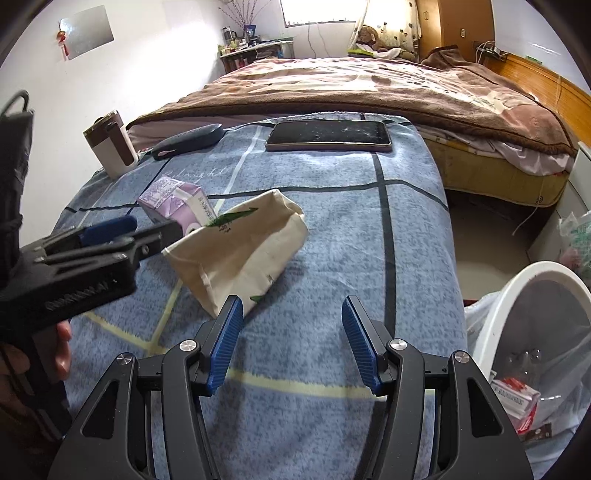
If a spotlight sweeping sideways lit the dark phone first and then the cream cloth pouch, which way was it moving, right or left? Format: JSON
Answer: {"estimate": "left"}
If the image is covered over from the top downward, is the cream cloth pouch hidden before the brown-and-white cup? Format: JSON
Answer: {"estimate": "no"}
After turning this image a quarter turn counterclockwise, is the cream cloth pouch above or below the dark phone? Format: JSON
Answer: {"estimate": "below"}
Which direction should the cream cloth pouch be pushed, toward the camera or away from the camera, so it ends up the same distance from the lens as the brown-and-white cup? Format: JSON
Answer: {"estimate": "away from the camera"}
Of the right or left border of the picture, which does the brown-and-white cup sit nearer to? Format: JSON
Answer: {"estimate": "left"}
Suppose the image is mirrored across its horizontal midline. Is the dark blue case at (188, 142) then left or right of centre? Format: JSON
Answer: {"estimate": "left"}
